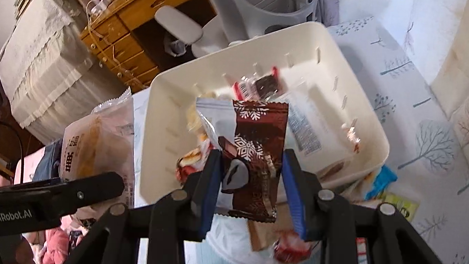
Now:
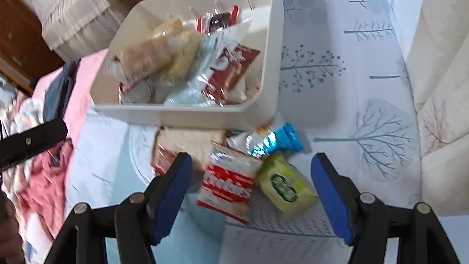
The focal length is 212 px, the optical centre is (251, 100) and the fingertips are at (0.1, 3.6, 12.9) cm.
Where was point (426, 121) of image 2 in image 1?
[463, 124]
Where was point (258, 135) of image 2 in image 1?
[366, 182]
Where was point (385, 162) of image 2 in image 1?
[444, 162]
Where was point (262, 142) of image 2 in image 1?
[372, 186]
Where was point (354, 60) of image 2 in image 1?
[398, 96]
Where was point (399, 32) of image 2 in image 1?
[420, 63]
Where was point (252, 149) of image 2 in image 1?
[366, 194]
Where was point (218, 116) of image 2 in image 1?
[347, 181]
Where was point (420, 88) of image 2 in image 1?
[452, 102]
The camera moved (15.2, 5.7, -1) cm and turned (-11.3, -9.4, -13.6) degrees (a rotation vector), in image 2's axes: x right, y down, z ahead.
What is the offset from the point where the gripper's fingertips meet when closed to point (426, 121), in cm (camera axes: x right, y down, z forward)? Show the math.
In image 1: (463, 124)
Lens distortion: too large to triangulate
Depth by eye ~ 16.2 cm
Right of the camera ~ 18.1 cm
Down from the camera ~ 2.2 cm
From the fingertips = (right, down, depth) - fingertips = (18.1, 2.2, 16.2) - (0.1, 3.6, 12.9) = (18.0, -1.4, 3.3) cm
Would the fingertips close on that exact spot? no
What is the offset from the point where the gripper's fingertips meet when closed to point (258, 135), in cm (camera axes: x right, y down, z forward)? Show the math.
In image 1: (366, 182)
Lens distortion: too large to triangulate
Depth by eye ~ 22.9 cm
Right of the camera = (x - centre x) * depth / focal length = (258 - 251) * 22.9 / 212 = 0.8 cm
Down from the camera = (y - centre y) * depth / focal length = (135 - 100) * 22.9 / 212 = 3.8 cm
From the fingertips = (right, down, depth) - fingertips = (0.8, 3.8, 22.9) - (0.1, 3.6, 12.9) = (0.7, 0.2, 10.0) cm
Would the fingertips close on that exact spot? no
